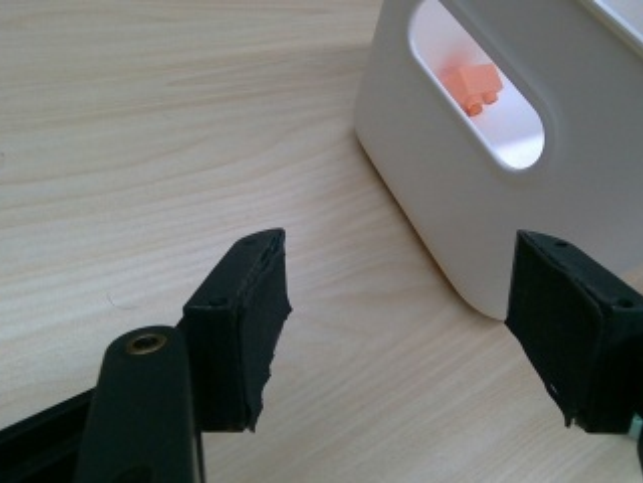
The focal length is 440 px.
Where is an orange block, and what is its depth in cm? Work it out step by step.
Location: (471, 83)
Opposite edges: (463, 67), (488, 104)
Apparent size = sqrt((488 - 463)^2 + (104 - 67)^2) = 45 px
True size: about 3.0 cm
Depth = focal length * true size / apparent size = 440 * 3.0 / 45 = 29.3 cm
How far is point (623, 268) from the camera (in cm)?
16.1
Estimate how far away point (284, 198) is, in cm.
23.9
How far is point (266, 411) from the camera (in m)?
0.180
